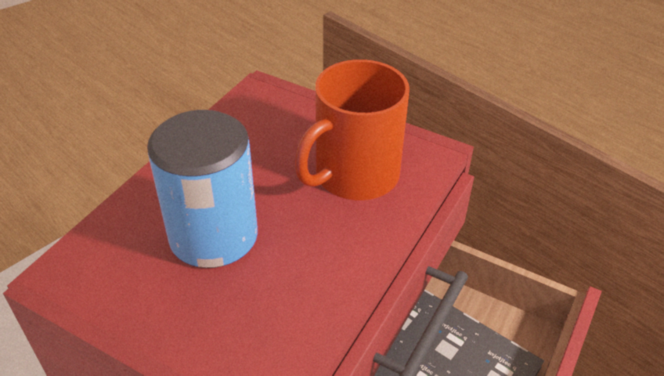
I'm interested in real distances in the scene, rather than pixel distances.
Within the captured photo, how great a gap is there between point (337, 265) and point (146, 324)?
155mm

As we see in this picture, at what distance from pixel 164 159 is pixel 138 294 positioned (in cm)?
12.0

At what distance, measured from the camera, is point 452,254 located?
732 millimetres

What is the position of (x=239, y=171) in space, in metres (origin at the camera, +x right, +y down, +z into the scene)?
(-0.068, -0.012, 0.500)

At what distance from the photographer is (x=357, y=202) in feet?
2.00

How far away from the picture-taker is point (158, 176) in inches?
19.51

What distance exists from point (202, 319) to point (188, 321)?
0.035 feet

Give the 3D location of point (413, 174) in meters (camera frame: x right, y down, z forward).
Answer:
(0.076, -0.013, 0.638)

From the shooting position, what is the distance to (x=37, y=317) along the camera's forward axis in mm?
527

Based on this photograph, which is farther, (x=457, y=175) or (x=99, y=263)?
(x=457, y=175)

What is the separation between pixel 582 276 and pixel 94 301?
94.6 centimetres

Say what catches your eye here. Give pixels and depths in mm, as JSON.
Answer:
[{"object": "mug", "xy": [354, 138], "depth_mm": 563}, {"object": "can", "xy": [204, 186], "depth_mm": 488}]

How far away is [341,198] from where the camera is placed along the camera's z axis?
61.4 cm

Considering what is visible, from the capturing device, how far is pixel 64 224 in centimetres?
236.6

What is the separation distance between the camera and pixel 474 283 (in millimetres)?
743

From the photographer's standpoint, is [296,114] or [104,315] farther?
[296,114]

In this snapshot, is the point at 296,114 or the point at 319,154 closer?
the point at 319,154

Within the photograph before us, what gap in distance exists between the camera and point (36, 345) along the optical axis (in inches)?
22.74
